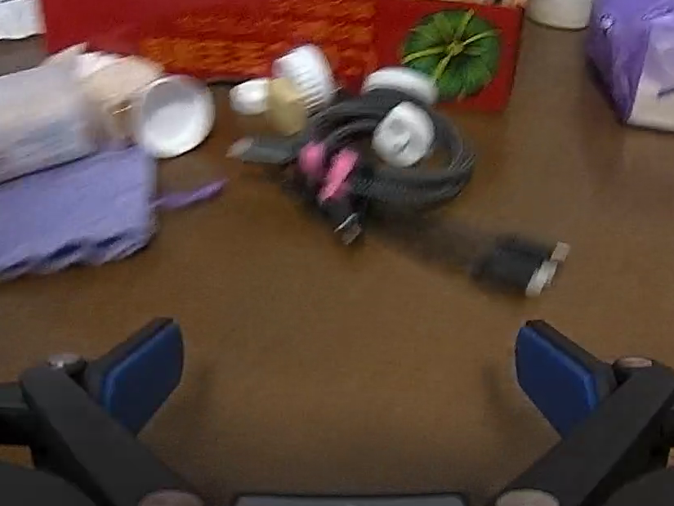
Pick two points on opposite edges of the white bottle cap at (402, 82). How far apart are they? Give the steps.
Physical size ~ 3.9 cm
Edges: (368, 76), (438, 90)
Size in pixels = sqrt((438 - 368)**2 + (90 - 76)**2) = 71 px
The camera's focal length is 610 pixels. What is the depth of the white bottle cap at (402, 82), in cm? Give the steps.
Depth = focal length * physical size / size in pixels = 610 * 3.9 / 71 = 33.5 cm
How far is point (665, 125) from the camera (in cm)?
35.1
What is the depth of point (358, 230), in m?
0.253
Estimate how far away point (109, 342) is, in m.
0.202
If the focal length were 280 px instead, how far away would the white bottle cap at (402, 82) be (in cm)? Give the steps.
Depth = focal length * physical size / size in pixels = 280 * 3.9 / 71 = 15.4 cm
